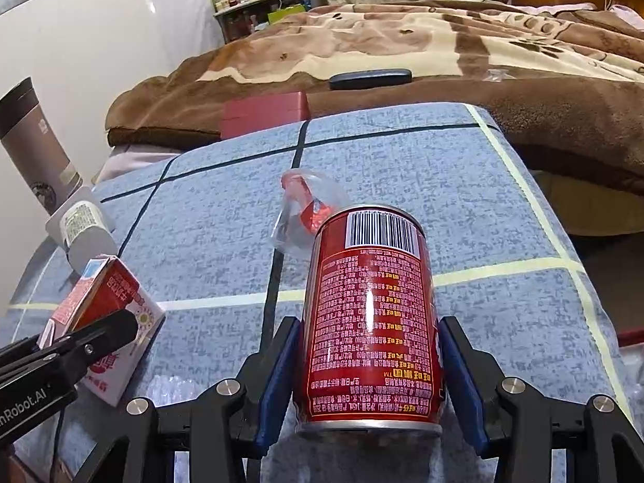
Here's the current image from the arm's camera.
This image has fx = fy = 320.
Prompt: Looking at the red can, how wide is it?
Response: 1.7 in

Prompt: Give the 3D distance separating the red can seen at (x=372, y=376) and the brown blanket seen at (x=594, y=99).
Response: 20.4 in

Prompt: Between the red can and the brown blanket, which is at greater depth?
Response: the brown blanket

